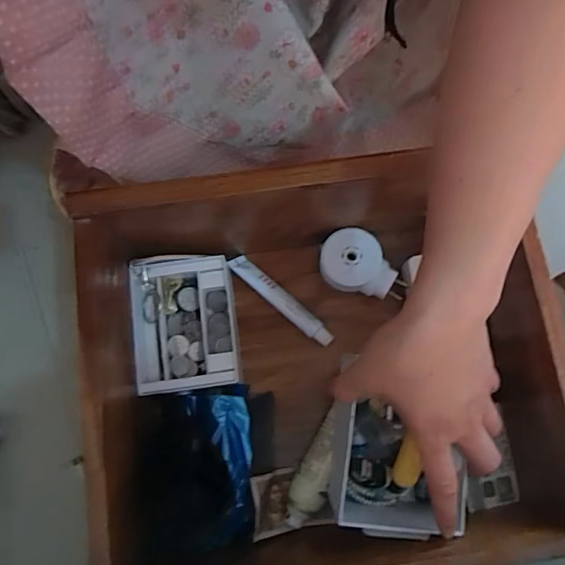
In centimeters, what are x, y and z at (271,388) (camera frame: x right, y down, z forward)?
(-1.1, 10.1, 42.9)

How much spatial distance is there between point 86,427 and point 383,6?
36.2cm

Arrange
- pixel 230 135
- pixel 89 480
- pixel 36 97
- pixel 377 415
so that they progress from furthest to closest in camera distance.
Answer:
1. pixel 230 135
2. pixel 377 415
3. pixel 89 480
4. pixel 36 97

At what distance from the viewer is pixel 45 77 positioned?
26.5 centimetres

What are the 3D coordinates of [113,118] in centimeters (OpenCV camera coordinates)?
(-11.9, -11.5, 33.8)

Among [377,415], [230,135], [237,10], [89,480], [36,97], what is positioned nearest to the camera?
[36,97]

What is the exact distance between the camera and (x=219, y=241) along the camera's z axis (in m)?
0.452

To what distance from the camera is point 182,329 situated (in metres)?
0.421

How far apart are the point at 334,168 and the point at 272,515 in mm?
288

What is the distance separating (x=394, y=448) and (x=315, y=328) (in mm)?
131

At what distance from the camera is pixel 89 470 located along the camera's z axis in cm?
29.8

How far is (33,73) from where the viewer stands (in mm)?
258

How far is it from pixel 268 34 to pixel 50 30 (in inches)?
5.83

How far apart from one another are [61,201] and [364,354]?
0.358 meters

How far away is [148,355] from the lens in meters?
0.418

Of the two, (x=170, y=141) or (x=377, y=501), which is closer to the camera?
(x=377, y=501)

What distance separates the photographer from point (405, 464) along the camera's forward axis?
0.340 metres

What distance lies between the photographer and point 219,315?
0.435 metres

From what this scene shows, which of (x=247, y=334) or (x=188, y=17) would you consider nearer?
(x=188, y=17)

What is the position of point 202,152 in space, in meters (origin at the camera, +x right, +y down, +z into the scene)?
(-0.071, -0.116, 0.425)

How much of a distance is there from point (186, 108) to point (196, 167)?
0.206ft

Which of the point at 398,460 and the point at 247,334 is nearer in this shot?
the point at 398,460

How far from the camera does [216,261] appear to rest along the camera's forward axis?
0.418m
